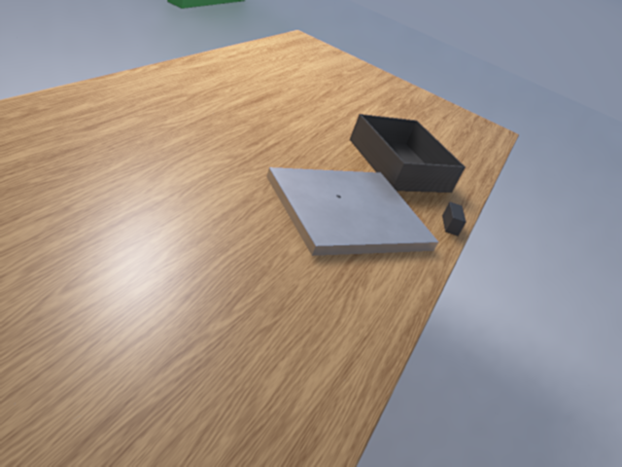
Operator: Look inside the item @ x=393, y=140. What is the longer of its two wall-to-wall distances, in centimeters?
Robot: 14.1 cm
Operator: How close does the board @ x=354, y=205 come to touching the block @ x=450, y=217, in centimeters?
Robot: 4.5 cm
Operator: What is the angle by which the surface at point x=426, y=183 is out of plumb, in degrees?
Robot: 0 degrees
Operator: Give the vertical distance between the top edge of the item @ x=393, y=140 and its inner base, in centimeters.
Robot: 4.6 cm
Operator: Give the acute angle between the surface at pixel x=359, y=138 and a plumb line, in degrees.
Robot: 0 degrees
